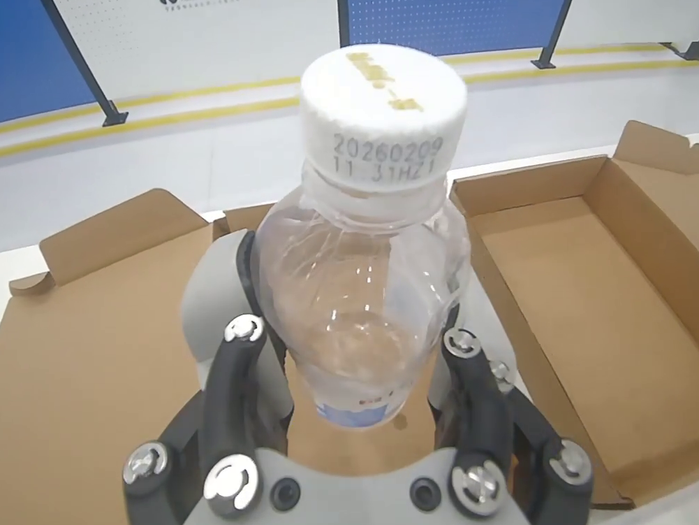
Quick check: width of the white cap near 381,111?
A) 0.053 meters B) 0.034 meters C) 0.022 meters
B

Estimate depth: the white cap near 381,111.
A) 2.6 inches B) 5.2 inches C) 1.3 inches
A

